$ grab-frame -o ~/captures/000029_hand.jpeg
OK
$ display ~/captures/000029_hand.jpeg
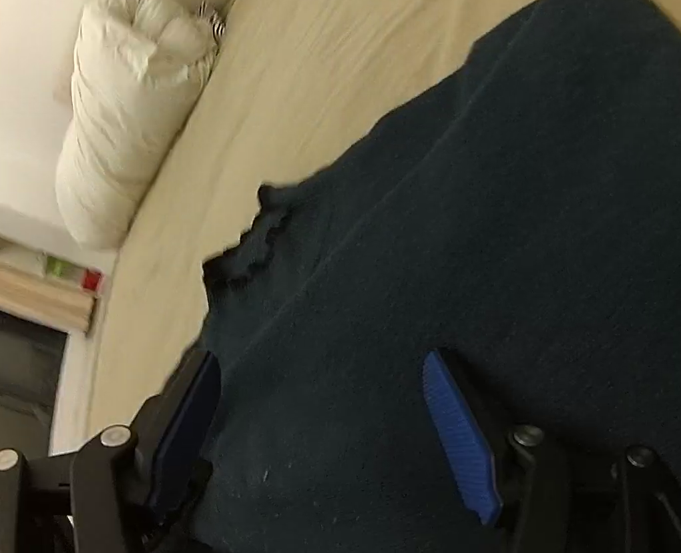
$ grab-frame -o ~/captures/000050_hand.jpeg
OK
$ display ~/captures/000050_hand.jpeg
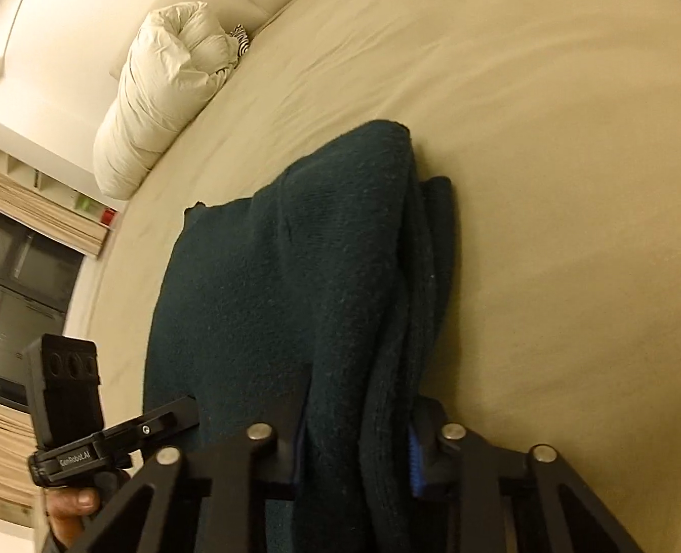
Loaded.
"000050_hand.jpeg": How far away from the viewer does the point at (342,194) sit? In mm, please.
131
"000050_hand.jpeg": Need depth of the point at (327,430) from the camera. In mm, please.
87
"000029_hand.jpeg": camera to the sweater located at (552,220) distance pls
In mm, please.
107
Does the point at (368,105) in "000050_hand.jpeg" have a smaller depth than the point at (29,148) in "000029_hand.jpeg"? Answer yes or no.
Yes.
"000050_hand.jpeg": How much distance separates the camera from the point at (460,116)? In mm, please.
152
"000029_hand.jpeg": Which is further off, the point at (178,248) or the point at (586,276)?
point at (178,248)
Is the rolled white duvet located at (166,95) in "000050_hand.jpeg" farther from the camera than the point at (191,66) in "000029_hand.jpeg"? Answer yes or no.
No.
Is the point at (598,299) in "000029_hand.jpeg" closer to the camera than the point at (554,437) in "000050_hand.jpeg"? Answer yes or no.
No.
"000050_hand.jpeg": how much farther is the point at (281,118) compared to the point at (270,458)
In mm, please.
258
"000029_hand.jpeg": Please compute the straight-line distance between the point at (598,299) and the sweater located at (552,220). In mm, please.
27
